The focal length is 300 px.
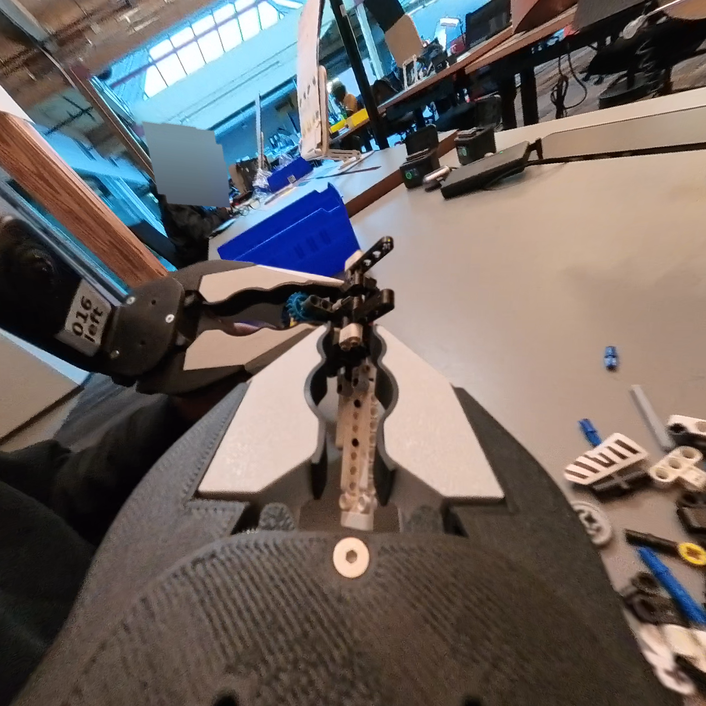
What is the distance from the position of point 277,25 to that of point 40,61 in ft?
11.21

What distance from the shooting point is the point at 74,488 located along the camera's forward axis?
0.28m

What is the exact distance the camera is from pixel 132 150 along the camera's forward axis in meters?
4.66

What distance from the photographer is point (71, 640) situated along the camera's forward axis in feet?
0.14

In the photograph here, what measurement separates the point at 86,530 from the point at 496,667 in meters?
0.38

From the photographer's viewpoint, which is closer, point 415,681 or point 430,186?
point 415,681

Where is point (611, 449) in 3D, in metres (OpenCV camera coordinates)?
(0.133, 0.050, 0.153)

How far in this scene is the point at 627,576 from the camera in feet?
0.41

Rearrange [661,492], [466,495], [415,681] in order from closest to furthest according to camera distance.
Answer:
1. [415,681]
2. [466,495]
3. [661,492]

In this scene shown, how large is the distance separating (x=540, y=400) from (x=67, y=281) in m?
0.29

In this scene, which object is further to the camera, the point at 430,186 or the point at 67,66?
the point at 67,66

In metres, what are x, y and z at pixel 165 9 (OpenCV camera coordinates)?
(-2.598, -4.760, 4.108)

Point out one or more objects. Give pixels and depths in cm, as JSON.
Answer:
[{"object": "small blue pin", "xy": [610, 357], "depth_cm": 18.9}, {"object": "white holed beam", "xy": [357, 447], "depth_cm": 16.3}]

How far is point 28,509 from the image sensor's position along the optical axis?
0.735 feet

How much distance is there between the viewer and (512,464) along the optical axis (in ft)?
0.23

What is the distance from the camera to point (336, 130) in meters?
3.99

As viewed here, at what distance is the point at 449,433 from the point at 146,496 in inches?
2.81

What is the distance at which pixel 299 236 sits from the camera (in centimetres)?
45.3
